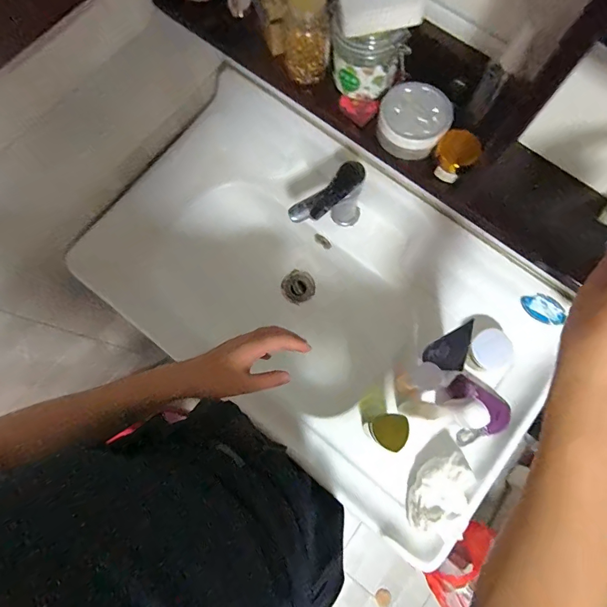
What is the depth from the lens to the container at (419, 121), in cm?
45.5
